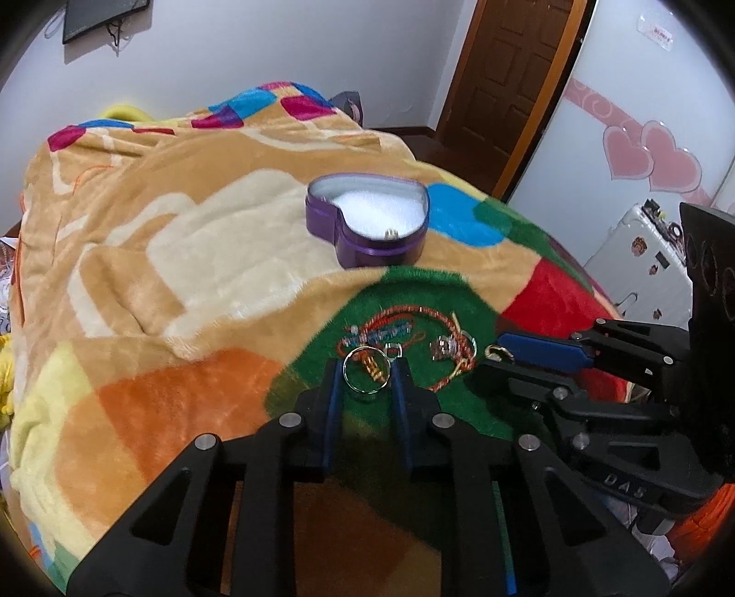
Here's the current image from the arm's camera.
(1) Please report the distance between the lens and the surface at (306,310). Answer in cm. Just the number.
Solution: 16
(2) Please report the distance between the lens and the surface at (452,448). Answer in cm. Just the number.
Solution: 7
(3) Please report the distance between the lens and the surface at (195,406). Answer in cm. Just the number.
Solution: 11
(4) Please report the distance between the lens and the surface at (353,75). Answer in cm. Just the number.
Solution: 125
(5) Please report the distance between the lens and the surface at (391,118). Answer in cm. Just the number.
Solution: 169
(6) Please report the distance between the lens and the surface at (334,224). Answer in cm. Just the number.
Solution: 20
